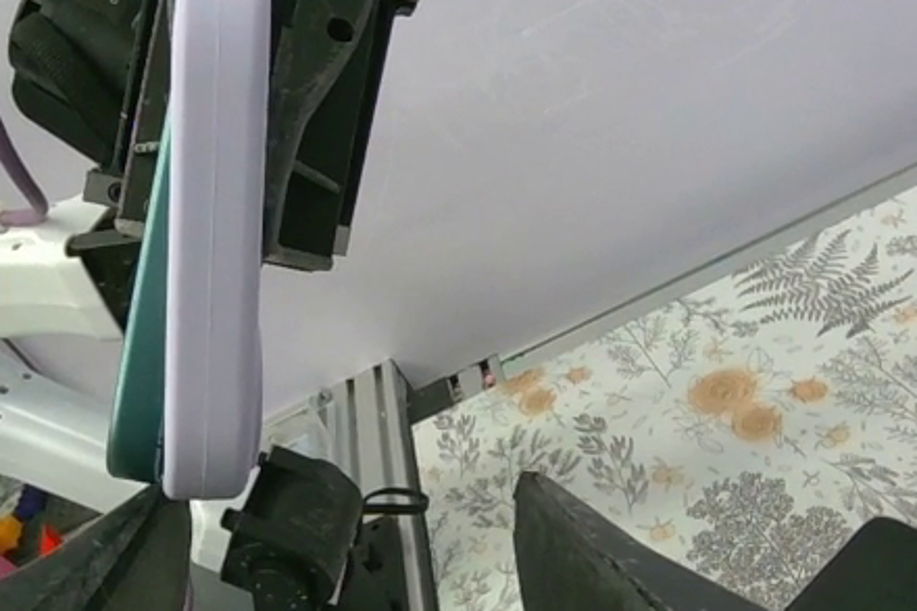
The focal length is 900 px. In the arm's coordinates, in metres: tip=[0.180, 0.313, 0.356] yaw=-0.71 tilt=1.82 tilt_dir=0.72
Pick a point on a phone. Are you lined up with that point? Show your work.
Phone: at (901, 595)
Where the gripper would land, going straight down: (349, 492)
Gap right in the image ≈ 0.114 m
Gap up in the image ≈ 0.191 m, ignoring height (the point only appears below the landing spot because of the viewpoint)
Image right, in the arm's axes = (cos(yaw), sin(yaw)) = (cos(-0.71), sin(-0.71)) = (0.758, -0.652)
Image up, in the arm's axes = (-sin(yaw), cos(yaw)) = (0.652, 0.758)
Move = gap right * image right + gap up * image up = 0.114 * (0.758, -0.652) + 0.191 * (0.652, 0.758) = (0.211, 0.070) m
Goal = tip + move = (0.180, 0.313) + (0.211, 0.070) = (0.391, 0.383) m
Length of the move = sqrt(0.211^2 + 0.070^2) = 0.222 m
Lined up (within 0.02 m)? 0.222 >= 0.02, so no
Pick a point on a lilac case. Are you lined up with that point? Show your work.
Lilac case: at (219, 38)
Where the gripper would land, going straight down: (349, 492)
Gap right in the image ≈ 0.021 m, ignoring height (the point only appears left of the landing spot because of the viewpoint)
Gap up in the image ≈ 0.003 m
Image right, in the arm's axes = (cos(yaw), sin(yaw)) = (cos(-0.71), sin(-0.71)) = (0.758, -0.652)
Image up, in the arm's axes = (-sin(yaw), cos(yaw)) = (0.652, 0.758)
Move = gap right * image right + gap up * image up = 0.021 * (0.758, -0.652) + 0.003 * (0.652, 0.758) = (0.018, -0.011) m
Goal = tip + move = (0.180, 0.313) + (0.018, -0.011) = (0.198, 0.302) m
Length of the move = sqrt(0.018^2 + (-0.011)^2) = 0.021 m
Lined up (within 0.02 m)? 0.021 >= 0.02, so no
